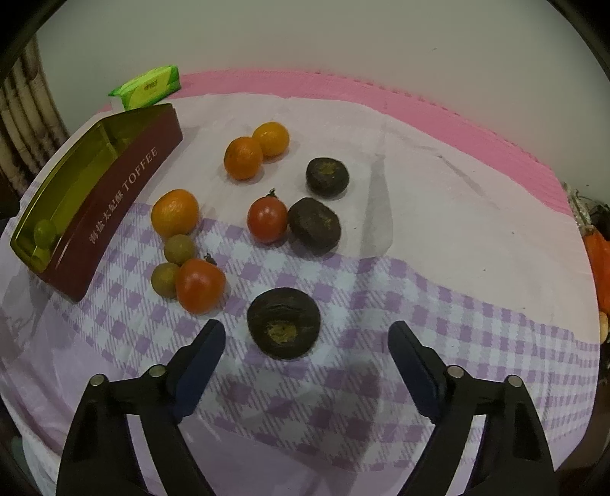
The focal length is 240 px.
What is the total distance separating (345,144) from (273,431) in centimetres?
26.6

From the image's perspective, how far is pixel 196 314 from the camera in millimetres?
141

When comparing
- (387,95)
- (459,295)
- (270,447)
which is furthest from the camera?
(387,95)

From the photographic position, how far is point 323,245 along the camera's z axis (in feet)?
0.49

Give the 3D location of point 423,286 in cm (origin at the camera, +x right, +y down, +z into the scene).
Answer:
(8.5, 2.0, 15.5)

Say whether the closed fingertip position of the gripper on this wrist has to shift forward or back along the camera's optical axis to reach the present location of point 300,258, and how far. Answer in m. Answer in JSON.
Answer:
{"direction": "forward", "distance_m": 0.036}

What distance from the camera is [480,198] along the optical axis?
20.7 cm

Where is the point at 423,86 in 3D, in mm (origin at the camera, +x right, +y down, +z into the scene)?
(222, -325, 312)

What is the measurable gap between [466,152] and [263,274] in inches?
13.32

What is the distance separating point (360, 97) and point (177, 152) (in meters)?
0.29

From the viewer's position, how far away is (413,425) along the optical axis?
0.367 ft

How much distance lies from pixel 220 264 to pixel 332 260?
8.0cm

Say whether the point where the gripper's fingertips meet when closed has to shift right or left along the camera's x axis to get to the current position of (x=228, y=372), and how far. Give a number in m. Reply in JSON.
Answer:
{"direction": "left", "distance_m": 0.048}

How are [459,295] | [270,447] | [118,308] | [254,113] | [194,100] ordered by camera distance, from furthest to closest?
[194,100] > [254,113] > [459,295] > [118,308] > [270,447]

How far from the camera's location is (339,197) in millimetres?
196

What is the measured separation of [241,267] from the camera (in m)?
0.16

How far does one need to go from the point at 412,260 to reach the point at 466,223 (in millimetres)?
92

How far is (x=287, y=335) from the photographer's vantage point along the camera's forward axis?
12.0 cm

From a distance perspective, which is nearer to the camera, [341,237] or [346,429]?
[346,429]

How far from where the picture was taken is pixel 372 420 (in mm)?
106

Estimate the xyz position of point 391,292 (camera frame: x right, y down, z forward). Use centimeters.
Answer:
(5.4, 2.1, 14.1)

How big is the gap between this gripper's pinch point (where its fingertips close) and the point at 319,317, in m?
0.008

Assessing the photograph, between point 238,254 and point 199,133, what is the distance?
0.622 ft

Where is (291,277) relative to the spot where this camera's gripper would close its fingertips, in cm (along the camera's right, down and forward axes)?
(-1.1, -2.4, 2.9)

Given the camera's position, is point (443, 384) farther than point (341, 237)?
No

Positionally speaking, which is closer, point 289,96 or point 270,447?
point 270,447

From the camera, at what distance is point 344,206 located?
0.19m
